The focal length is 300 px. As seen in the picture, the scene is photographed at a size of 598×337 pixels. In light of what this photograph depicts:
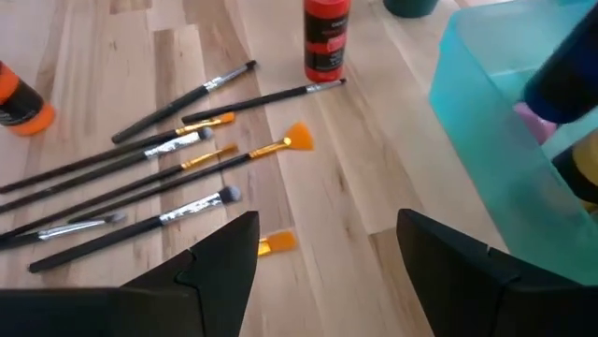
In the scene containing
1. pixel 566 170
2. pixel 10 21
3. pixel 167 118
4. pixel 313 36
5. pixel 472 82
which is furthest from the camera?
pixel 10 21

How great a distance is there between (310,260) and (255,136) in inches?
4.11

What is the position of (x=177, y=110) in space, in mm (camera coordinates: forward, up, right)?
(249, 48, -106)

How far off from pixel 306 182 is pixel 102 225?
14.2cm

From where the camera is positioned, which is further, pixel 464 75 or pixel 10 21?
pixel 10 21

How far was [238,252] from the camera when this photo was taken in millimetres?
80

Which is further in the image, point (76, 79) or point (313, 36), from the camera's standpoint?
point (76, 79)

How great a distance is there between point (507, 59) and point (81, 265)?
35.4 centimetres

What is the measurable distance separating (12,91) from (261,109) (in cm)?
17.6

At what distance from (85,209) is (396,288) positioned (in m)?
0.215

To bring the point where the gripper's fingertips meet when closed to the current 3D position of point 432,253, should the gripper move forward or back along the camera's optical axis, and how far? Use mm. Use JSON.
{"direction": "back", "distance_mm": 27}

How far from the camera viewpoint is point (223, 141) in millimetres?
235

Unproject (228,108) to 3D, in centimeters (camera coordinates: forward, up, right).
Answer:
(24.6, 4.9, -6.2)

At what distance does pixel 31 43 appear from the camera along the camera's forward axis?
0.956 ft

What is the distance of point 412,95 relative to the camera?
0.256 meters

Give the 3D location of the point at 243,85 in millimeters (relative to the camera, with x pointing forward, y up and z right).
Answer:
(263, 72, -54)

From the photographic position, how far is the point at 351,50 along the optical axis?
0.283m

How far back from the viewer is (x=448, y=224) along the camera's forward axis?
7.95 inches

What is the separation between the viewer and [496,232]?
7.83 inches

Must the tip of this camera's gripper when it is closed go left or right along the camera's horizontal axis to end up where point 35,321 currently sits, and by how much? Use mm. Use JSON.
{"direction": "left", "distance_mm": 42}

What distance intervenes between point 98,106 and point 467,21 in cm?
29.5

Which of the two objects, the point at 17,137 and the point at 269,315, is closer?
the point at 269,315

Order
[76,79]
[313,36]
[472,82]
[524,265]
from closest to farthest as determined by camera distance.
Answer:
[524,265] < [472,82] < [313,36] < [76,79]

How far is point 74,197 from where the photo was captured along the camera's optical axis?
0.214 m

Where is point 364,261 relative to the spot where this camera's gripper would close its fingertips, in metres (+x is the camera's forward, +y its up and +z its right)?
(0.081, -0.040, 0.027)

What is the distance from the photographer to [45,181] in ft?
0.721

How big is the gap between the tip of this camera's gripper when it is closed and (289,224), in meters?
0.098
